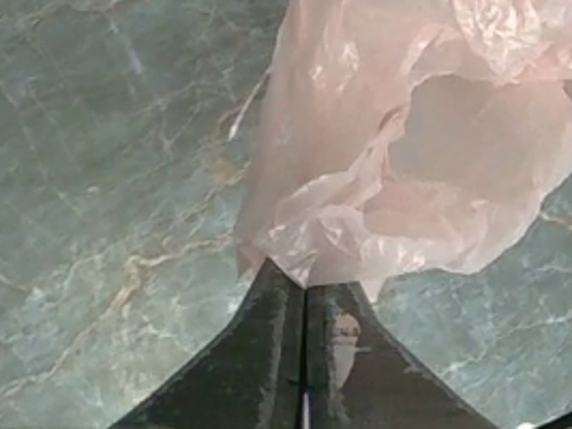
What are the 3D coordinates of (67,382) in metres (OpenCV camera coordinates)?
(-0.071, 0.055, 0.311)

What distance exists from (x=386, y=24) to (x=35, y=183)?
0.191 metres

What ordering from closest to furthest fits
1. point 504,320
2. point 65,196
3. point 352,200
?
1. point 352,200
2. point 65,196
3. point 504,320

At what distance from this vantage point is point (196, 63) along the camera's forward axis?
0.334 metres

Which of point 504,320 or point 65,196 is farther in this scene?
point 504,320

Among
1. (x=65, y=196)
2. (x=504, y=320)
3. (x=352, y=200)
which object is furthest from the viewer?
(x=504, y=320)

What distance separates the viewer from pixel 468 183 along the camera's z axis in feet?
0.515

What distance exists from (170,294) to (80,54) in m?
0.088

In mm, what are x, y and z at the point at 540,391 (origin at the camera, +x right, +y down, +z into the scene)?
(110, 76, 401)

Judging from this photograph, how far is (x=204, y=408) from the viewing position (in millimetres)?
86

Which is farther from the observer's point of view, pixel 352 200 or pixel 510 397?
pixel 510 397

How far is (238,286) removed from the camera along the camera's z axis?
13.31 inches

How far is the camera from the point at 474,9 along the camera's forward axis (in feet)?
0.473

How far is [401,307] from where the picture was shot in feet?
1.210

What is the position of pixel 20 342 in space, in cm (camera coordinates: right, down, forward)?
(-8.5, 4.1, 30.4)

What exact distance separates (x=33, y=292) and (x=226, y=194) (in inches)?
2.98

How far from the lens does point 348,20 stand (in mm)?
145

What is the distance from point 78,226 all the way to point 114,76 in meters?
0.053

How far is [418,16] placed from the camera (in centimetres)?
14.4

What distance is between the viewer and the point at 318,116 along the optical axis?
146mm

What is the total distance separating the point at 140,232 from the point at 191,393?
0.778 ft

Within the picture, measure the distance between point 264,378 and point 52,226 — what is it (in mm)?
229

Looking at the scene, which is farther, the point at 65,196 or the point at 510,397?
the point at 510,397
